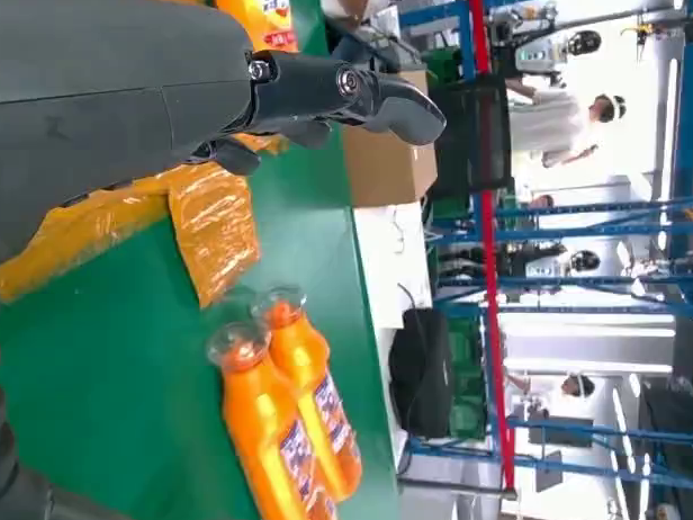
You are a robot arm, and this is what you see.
Could you estimate how far the surface at (116, 266) is from the camera? A rough figure will do. Reply in plain English.
358 mm, roughly.

Could you estimate how far the surface at (324, 448) is from the camera? A rough figure will do. Reply in plain English.
565 mm, roughly.

Could you estimate how far the surface at (21, 415) is from the camera? A rough figure will do. Reply in plain English.
282 mm, roughly.

Could you estimate how far the surface at (480, 109) is from the camera? A rough figure will do. Reply in plain English.
1982 mm, roughly.

Could you estimate how far the surface at (503, 23) is from the camera? A rough figure will do. Reply in plain English.
3436 mm, roughly.

Could you estimate how far the surface at (290, 362) is from the camera? A rough figure will do. Reply in plain English.
524 mm, roughly.

depth from camera for the surface at (246, 384)
A rough figure will do. Reply in plain English.
Depth: 449 mm.

